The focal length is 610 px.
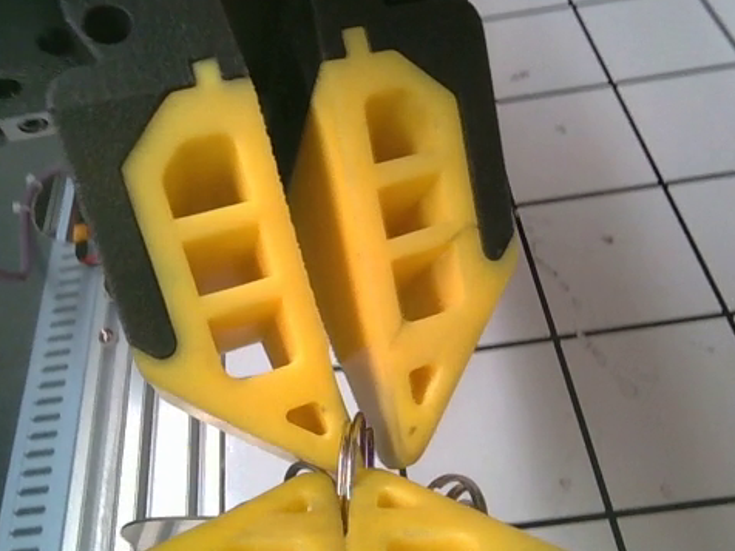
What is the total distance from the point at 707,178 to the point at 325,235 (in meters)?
0.40

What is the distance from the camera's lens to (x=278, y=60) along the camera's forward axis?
103 mm

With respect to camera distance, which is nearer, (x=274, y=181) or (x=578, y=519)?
(x=274, y=181)

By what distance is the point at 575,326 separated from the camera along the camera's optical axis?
1.204ft

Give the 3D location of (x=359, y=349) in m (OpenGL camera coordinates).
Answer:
(-0.001, -0.012, -0.095)

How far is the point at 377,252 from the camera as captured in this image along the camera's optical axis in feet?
0.29

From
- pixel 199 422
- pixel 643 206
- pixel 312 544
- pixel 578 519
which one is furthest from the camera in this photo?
pixel 643 206

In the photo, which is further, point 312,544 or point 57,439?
point 57,439

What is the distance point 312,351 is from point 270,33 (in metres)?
0.05

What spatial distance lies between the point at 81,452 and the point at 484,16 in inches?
18.01

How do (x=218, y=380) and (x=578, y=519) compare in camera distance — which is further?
(x=578, y=519)

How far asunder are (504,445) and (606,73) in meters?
0.31

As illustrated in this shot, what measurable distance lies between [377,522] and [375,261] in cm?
3.5

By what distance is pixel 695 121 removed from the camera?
44.4cm

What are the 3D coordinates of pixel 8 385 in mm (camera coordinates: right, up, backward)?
(-229, -70, -374)

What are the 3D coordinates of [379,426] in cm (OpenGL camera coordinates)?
(0.2, -2.4, -9.5)

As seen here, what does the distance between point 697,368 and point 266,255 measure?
0.33m

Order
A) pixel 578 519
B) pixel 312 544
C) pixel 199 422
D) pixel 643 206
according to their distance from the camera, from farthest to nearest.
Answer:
pixel 643 206 > pixel 199 422 > pixel 578 519 > pixel 312 544

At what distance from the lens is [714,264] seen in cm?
38.2

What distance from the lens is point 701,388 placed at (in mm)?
342

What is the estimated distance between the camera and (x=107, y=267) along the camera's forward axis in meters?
0.08

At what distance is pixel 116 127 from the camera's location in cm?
7.6

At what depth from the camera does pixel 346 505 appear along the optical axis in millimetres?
78
